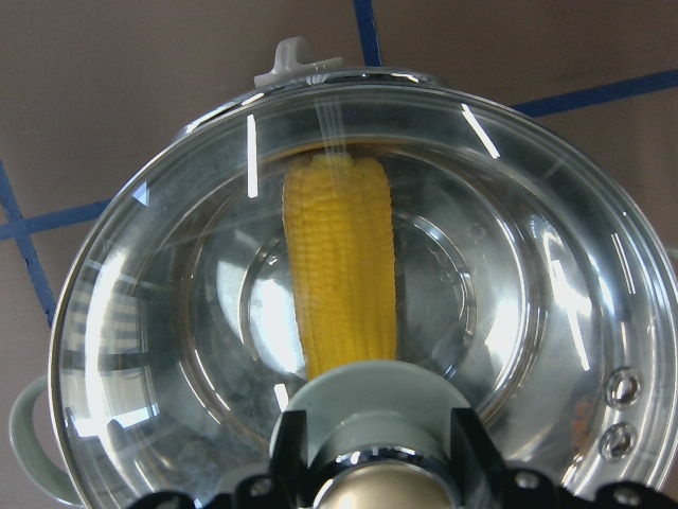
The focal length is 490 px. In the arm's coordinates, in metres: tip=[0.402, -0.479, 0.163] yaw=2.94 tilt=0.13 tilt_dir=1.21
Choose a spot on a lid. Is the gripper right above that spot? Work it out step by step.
Lid: at (533, 283)
Going straight down, the gripper lands at: (378, 435)
Error right in the picture ≈ 0.087 m
Error up in the picture ≈ 0.021 m
Picture right, in the arm's axes = (cos(yaw), sin(yaw)) = (cos(2.94), sin(2.94)) = (-0.980, 0.200)
Picture up, in the arm's axes = (-sin(yaw), cos(yaw)) = (-0.200, -0.980)
Move = error right * picture right + error up * picture up = 0.087 * (-0.980, 0.200) + 0.021 * (-0.200, -0.980) = (-0.089, -0.003) m
New position = tip + move = (0.402, -0.479) + (-0.089, -0.003) = (0.313, -0.482) m
Distance to move = sqrt((-0.089)^2 + (-0.003)^2) = 0.089 m
Lined up (within 0.02 m)? 0.089 >= 0.02, so no
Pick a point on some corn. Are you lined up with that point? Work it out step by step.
Corn: at (335, 196)
Going straight down, the gripper lands at: (378, 435)
Error right in the picture ≈ -0.015 m
Error up in the picture ≈ 0.072 m
Picture right, in the arm's axes = (cos(yaw), sin(yaw)) = (cos(2.94), sin(2.94)) = (-0.980, 0.200)
Picture up, in the arm's axes = (-sin(yaw), cos(yaw)) = (-0.200, -0.980)
Move = error right * picture right + error up * picture up = -0.015 * (-0.980, 0.200) + 0.072 * (-0.200, -0.980) = (0.000, -0.074) m
New position = tip + move = (0.402, -0.479) + (0.000, -0.074) = (0.402, -0.553) m
Distance to move = sqrt(0.000^2 + (-0.074)^2) = 0.074 m
Lined up (within 0.02 m)? 0.074 >= 0.02, so no
